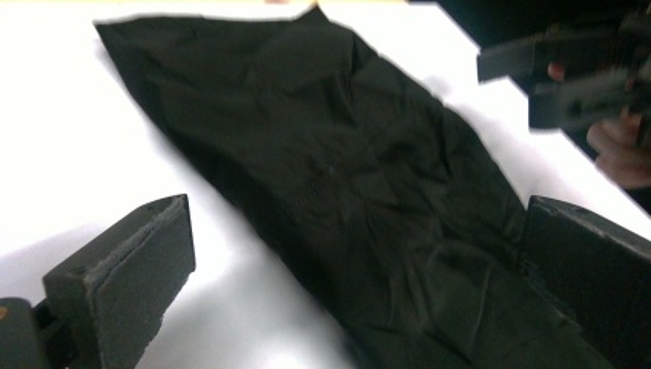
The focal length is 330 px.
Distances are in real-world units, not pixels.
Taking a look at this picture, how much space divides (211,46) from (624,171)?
0.28 meters

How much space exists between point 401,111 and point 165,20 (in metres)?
0.14

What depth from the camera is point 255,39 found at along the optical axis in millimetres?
194

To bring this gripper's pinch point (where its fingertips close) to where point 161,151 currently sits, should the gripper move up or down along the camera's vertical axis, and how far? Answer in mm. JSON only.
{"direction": "up", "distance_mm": 21}

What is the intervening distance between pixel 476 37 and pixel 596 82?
332 millimetres

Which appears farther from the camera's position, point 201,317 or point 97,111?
point 97,111

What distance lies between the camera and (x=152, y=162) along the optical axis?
0.444 ft

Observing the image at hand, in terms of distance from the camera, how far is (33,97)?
12.7 cm

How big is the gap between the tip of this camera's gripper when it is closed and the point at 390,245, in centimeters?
3.8

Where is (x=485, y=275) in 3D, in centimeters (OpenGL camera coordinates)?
(8.9, -5.1, -18.4)

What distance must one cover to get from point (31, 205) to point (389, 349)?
0.434 ft

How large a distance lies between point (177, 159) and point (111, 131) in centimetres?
2.7

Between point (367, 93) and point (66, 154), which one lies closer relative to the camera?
point (66, 154)

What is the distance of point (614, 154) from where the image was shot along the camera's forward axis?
0.23 m

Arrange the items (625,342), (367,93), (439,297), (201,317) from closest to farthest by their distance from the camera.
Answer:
(625,342), (201,317), (439,297), (367,93)

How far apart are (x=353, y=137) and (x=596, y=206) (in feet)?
0.99

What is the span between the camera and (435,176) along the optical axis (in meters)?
0.20

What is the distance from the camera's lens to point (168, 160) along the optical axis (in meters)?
0.14

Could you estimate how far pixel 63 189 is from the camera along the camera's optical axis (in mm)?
115

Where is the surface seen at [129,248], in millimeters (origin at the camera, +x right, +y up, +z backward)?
(-36, -12, -62)

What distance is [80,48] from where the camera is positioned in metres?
0.15

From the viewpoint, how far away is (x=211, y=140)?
137mm

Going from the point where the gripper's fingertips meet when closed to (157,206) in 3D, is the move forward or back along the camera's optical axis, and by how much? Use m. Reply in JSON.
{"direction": "back", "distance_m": 0.036}

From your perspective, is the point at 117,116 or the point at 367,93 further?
the point at 367,93

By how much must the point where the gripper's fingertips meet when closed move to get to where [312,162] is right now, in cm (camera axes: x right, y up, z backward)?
(-1.5, 1.7, -2.6)

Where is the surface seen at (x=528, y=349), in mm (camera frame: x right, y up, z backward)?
(106, -86, -172)

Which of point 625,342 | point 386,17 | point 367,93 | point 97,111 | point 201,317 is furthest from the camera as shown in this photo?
point 386,17
